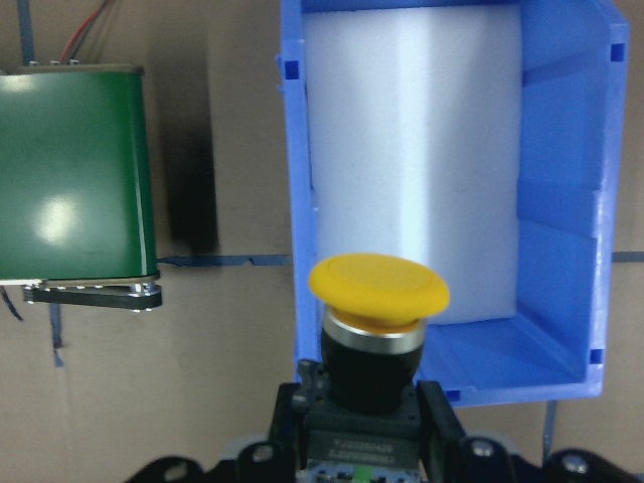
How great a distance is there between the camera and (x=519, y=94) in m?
0.373

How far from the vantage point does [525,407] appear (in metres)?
0.453

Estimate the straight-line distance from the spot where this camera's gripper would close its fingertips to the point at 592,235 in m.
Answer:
0.221

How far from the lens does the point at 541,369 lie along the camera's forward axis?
1.106 feet

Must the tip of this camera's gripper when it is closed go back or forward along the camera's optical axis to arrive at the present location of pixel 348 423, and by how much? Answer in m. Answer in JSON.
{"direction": "back", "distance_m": 0.027}

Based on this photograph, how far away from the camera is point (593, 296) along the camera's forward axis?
0.307 meters

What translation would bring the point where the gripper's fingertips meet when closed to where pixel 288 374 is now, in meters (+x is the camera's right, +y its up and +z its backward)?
(-0.046, -0.070, -0.287)

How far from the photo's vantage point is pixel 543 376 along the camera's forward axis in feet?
1.081

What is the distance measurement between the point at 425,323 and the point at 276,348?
12.62 inches

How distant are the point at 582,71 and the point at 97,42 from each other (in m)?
0.367

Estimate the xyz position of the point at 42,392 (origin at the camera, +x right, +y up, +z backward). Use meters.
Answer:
(-0.268, -0.145, -0.444)

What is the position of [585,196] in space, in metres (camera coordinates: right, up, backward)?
(0.170, 0.029, -0.304)

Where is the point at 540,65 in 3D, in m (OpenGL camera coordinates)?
(0.161, 0.130, -0.346)

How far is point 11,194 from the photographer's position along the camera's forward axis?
337mm

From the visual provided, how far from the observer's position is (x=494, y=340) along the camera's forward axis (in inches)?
14.84

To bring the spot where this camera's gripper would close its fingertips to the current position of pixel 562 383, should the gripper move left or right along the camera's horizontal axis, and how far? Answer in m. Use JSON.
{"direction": "right", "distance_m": 0.152}

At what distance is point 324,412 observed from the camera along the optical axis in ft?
0.441

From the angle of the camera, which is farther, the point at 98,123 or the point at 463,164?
the point at 463,164

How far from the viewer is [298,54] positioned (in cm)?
28.5

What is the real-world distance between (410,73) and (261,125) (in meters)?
0.130

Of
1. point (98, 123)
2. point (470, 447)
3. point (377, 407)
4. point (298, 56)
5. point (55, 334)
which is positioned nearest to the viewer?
point (470, 447)

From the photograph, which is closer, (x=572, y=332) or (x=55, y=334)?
(x=572, y=332)

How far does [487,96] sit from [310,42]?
146 mm

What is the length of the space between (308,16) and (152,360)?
1.089ft

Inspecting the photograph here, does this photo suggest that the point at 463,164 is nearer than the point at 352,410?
No

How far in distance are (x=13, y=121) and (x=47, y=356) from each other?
0.740ft

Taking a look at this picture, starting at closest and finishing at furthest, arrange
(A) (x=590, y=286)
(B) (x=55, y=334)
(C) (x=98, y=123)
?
1. (A) (x=590, y=286)
2. (C) (x=98, y=123)
3. (B) (x=55, y=334)
